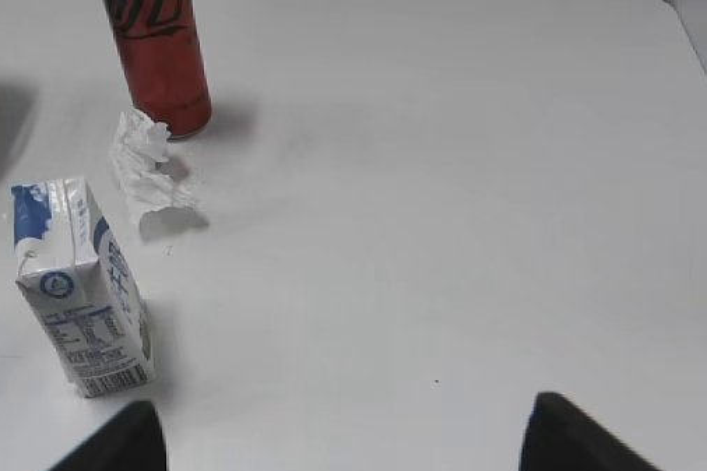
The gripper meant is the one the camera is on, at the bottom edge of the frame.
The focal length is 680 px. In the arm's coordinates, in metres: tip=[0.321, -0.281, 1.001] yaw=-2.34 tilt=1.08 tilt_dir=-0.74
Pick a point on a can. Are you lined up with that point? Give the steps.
Can: at (154, 31)
Going straight down, the gripper lands: below the image
Error right in the image ≈ -0.125 m
Error up in the image ≈ 0.362 m
Image right, in the arm's axes = (cos(yaw), sin(yaw)) = (cos(-2.34), sin(-2.34)) = (-0.696, -0.718)
Image up, in the arm's axes = (-sin(yaw), cos(yaw)) = (0.718, -0.696)
Move = error right * image right + error up * image up = -0.125 * (-0.696, -0.718) + 0.362 * (0.718, -0.696) = (0.347, -0.162) m
Target = tip + move = (0.321, -0.281) + (0.347, -0.162) = (0.668, -0.443) m
Length of the move = sqrt(0.347^2 + (-0.162)^2) = 0.383 m
Lined up (within 0.02 m)? 0.383 >= 0.02, so no
